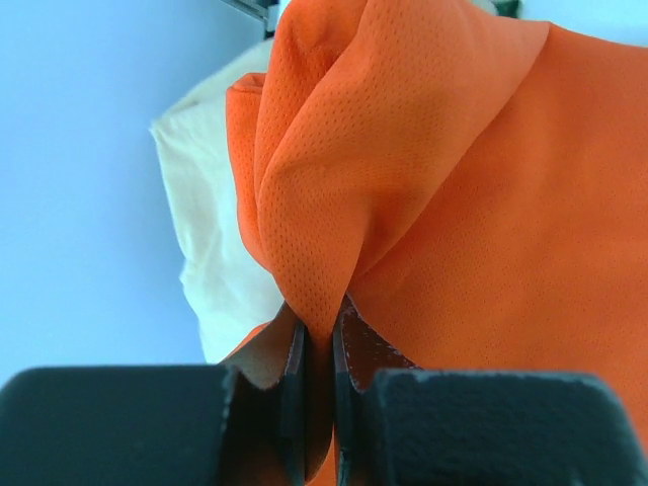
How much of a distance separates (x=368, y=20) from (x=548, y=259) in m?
0.11

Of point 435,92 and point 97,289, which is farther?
point 97,289

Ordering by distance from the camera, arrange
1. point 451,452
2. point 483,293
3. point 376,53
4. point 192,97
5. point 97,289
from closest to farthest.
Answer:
point 451,452 → point 376,53 → point 483,293 → point 192,97 → point 97,289

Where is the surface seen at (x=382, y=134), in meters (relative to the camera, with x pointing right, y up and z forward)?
(0.015, 0.031, 0.106)

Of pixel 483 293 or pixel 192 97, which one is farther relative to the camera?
pixel 192 97

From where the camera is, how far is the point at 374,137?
105 mm

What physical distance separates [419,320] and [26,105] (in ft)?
1.00

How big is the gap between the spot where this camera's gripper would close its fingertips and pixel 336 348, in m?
0.06

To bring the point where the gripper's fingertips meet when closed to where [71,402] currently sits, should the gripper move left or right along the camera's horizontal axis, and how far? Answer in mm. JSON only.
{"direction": "left", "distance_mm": 19}

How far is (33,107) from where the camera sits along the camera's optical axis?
27.9cm

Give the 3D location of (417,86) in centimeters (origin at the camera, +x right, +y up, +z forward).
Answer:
(2.4, 4.3, 10.3)

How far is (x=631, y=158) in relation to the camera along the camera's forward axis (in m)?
0.14

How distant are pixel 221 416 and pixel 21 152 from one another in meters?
0.33

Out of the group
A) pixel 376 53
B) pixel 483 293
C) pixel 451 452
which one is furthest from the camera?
pixel 483 293

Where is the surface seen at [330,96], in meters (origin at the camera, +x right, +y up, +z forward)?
(0.001, 0.038, 0.099)

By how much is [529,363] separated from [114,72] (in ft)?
1.13

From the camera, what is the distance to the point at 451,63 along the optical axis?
0.11 meters

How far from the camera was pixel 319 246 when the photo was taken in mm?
104

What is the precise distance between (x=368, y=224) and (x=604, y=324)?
10.5 centimetres

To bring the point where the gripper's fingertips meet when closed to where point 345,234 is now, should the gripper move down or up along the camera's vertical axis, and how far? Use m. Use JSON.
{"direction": "up", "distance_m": 0.021}

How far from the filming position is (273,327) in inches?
3.97

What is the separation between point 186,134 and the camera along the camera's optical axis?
0.958ft

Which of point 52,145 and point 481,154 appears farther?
point 52,145

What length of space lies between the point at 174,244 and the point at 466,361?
12.15 inches

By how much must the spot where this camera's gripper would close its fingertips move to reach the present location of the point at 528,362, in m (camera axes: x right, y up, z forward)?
(0.079, -0.026, 0.001)

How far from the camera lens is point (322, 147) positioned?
10.0cm

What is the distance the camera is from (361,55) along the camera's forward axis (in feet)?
0.33
